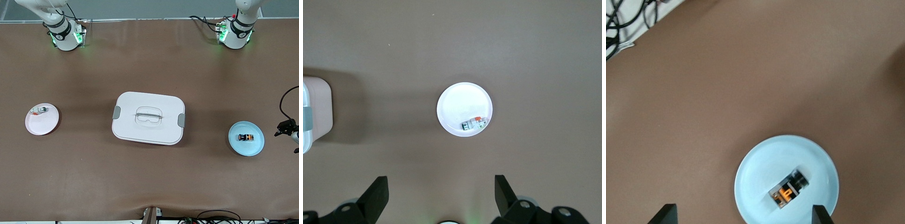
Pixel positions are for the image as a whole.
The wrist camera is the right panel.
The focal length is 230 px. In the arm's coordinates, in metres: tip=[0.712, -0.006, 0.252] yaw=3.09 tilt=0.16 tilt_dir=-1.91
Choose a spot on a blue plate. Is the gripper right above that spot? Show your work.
Blue plate: at (763, 214)
Where the gripper would land: (747, 174)
Gap right in the picture: about 0.028 m
Gap up in the picture: about -0.072 m
Picture right, in the arm's axes = (cos(yaw), sin(yaw)) = (cos(3.09), sin(3.09)) = (-0.999, 0.052)
Picture up, in the arm's axes = (-sin(yaw), cos(yaw)) = (-0.052, -0.999)
Move = gap right * picture right + gap up * picture up = 0.028 * (-0.999, 0.052) + (-0.072) * (-0.052, -0.999) = (-0.024, 0.073) m
New position = tip + move = (0.712, -0.006) + (-0.024, 0.073) = (0.688, 0.067) m
Distance to move = sqrt((-0.024)^2 + 0.073^2) = 0.077 m
Lined up (within 0.02 m)? 0.077 >= 0.02, so no
